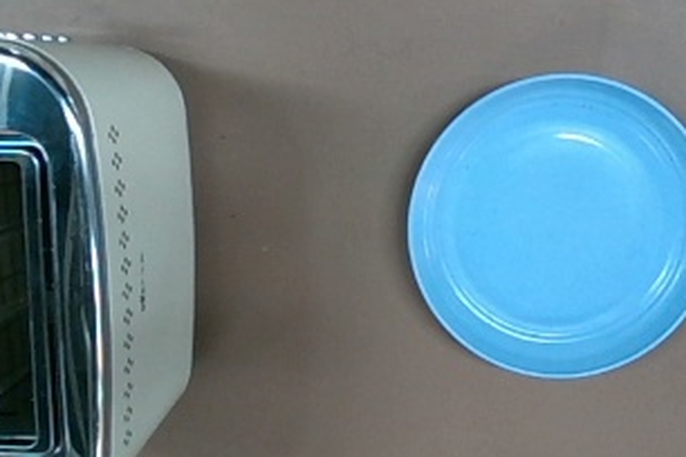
**how wide the blue plate is (inches)? No need to be exact.**
Roughly 8 in.

**Need depth of the toaster from the camera. In inches, please. No need to be exact.**
Roughly 15 in.

**Work out how far the blue plate is from the camera's viewpoint. In inches, please. No need to be exact.**
Roughly 23 in.

**How far is it from the blue plate near <563, 227> over to the toaster near <34, 148> (inches)? No need to be exact.**
Roughly 13 in.

